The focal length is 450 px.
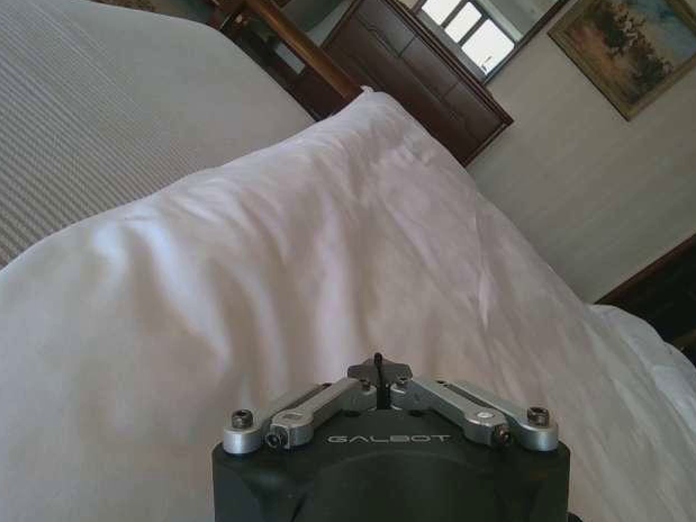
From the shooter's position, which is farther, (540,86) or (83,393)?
(540,86)

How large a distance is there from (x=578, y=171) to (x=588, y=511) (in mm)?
3224

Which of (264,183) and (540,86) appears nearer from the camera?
(264,183)

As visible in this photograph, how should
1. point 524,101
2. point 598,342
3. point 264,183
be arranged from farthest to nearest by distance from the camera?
point 524,101 → point 598,342 → point 264,183

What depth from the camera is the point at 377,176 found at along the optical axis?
2.224ft

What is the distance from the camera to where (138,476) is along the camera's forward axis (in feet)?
0.46

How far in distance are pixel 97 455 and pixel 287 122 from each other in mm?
1063

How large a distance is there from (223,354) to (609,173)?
11.557ft

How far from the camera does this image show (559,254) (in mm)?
3371

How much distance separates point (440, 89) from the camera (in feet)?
8.72

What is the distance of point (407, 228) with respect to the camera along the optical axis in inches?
22.65

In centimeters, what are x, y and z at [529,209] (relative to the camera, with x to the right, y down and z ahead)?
(135.1, -38.1, 329.4)

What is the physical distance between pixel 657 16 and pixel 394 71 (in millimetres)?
1655

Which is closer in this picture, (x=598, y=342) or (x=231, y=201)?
(x=231, y=201)

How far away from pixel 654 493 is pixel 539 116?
9.772 ft

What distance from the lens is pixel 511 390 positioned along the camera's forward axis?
1.320ft

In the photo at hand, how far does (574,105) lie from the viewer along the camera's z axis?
2.98 meters

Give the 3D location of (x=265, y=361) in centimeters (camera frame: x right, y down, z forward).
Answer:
(-4.3, 5.3, 23.1)

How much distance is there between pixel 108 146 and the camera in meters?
0.55

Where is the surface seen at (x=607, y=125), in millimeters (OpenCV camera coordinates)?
(1760, -918, 2985)

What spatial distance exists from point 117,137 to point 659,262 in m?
3.64

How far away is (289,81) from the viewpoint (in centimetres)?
298.2

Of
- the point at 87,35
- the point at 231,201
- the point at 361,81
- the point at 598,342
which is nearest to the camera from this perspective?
the point at 231,201
